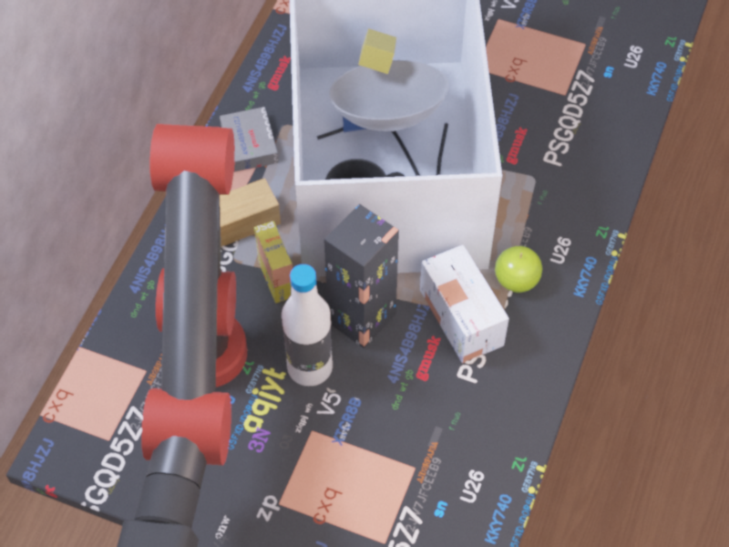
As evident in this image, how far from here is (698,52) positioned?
2910mm

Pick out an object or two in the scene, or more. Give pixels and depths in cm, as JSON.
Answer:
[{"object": "bottle", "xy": [306, 330], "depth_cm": 167.0}, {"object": "bowl", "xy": [389, 95], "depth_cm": 194.2}]

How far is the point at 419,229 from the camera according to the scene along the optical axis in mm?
1794

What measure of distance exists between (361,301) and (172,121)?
3.594ft

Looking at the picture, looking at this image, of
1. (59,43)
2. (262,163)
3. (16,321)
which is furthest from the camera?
(16,321)

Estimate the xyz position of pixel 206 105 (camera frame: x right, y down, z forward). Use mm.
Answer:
(-332, -354, 2835)

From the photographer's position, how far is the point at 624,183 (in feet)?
6.45

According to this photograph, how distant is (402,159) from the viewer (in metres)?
1.98

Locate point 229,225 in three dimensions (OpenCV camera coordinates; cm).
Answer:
(-18.8, -6.6, 187.3)

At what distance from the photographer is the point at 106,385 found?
179.3 cm

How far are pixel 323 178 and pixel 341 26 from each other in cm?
23.1

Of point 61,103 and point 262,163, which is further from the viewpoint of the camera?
point 61,103

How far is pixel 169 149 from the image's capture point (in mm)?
1570

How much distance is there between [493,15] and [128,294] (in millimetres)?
738

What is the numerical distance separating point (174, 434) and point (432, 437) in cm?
40.0

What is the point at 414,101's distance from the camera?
192.5cm

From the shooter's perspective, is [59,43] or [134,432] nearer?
[134,432]

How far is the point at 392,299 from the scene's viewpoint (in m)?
1.80
